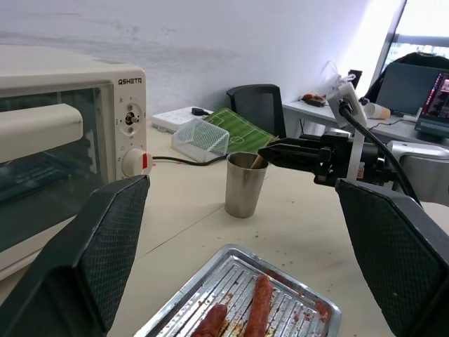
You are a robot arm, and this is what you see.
How much jaw opening does the small shiny steel cup located at (243, 182) require, in inches?
2.0 in
